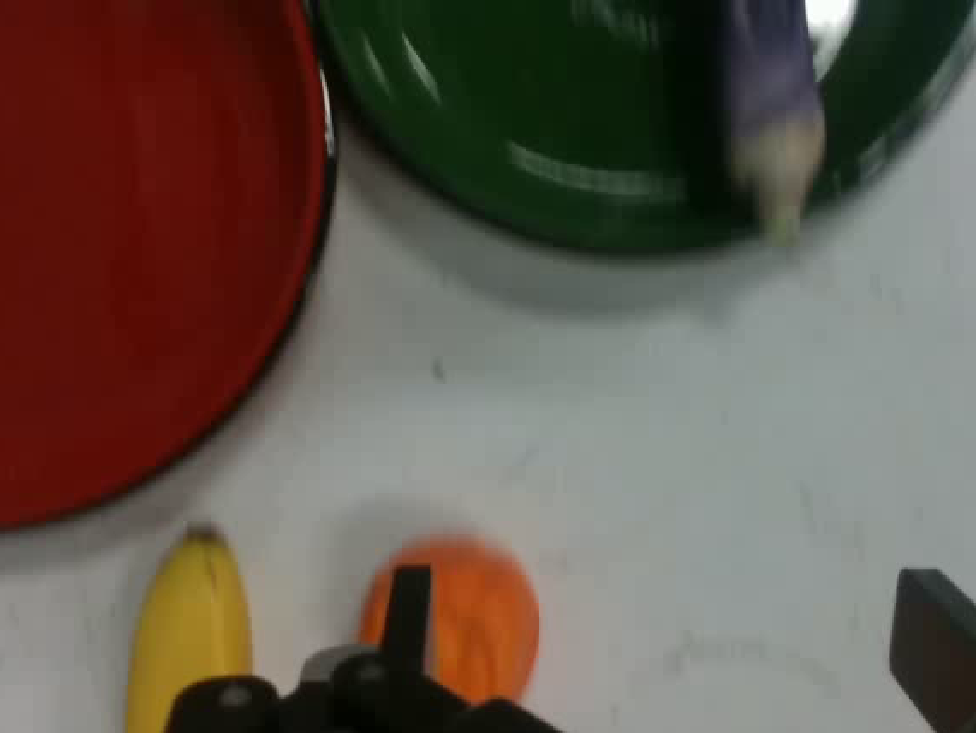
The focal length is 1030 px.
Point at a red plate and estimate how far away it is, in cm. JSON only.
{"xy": [136, 146], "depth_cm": 36.0}
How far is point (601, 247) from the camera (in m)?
0.323
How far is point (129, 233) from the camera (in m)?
0.359
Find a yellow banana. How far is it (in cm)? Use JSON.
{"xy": [194, 637], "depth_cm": 33.1}
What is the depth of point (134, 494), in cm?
36.2
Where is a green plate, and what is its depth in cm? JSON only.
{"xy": [559, 115], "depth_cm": 34.7}
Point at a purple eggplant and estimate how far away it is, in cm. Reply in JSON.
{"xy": [776, 120], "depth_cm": 31.1}
